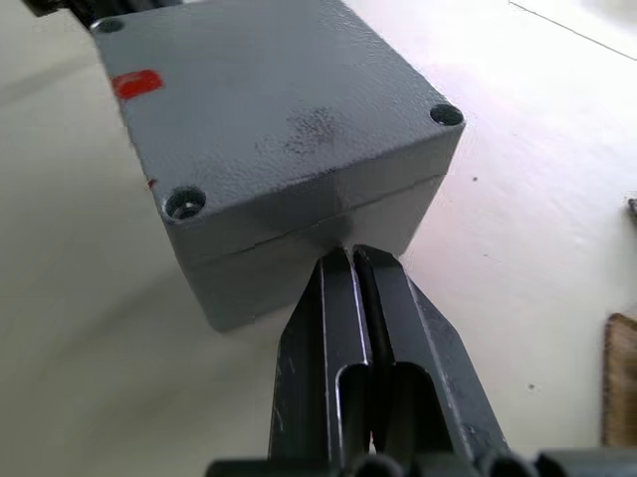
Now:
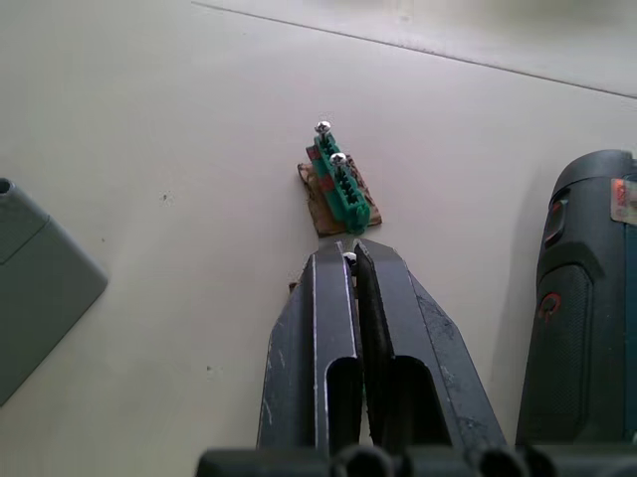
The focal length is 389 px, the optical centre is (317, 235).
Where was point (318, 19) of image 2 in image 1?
out of view
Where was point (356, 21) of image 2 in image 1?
out of view
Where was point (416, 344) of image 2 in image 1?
on the gripper
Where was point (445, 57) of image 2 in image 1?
out of view
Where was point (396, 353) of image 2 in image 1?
on the gripper
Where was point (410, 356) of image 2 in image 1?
on the gripper
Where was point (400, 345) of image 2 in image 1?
on the gripper
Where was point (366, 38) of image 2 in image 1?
out of view
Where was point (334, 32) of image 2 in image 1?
out of view
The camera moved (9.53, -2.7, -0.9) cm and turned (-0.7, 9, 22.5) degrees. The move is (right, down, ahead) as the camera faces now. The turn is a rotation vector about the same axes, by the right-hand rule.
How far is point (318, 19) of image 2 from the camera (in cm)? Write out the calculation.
Same point in image 1: out of view, so can't triangulate
Depth ≈ 23.7 cm
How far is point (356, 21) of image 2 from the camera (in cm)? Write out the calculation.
Same point in image 1: out of view, so can't triangulate
Depth ≈ 23.3 cm
